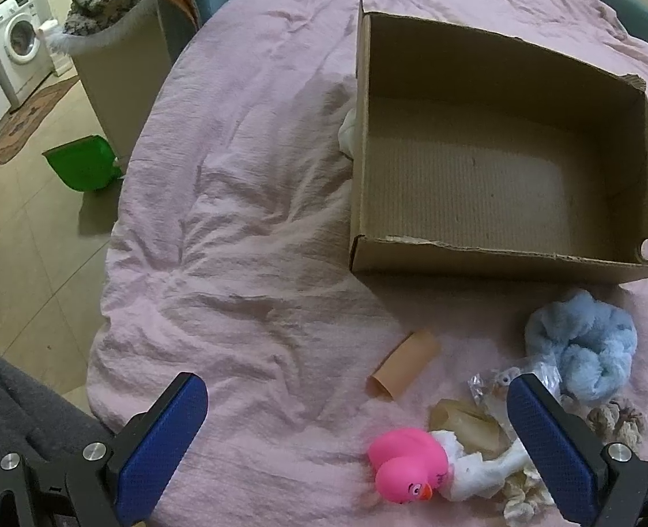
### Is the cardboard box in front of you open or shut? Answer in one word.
Open

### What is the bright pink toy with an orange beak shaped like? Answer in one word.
Duck

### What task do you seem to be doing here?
Putting scattered items into a box

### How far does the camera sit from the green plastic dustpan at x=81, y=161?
Maybe 87.4 centimeters.

